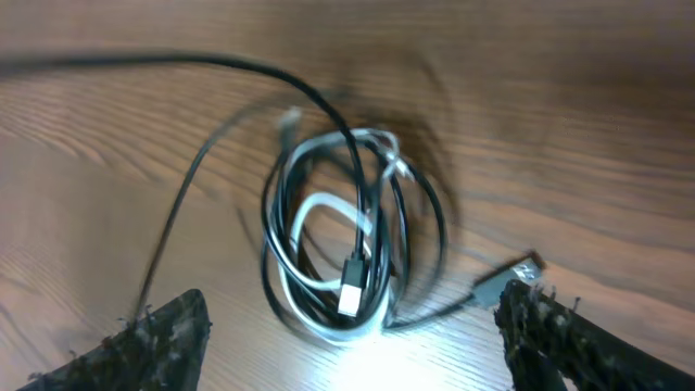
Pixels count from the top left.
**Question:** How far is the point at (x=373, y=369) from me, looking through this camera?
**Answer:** 0.246 m

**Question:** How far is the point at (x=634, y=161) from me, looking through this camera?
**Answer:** 0.189 m

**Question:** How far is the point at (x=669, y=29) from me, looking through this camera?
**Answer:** 0.186 m

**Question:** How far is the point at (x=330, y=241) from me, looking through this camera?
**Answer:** 0.266 m

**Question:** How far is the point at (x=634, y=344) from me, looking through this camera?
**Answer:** 0.184 m

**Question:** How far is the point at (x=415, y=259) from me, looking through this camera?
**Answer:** 0.237 m

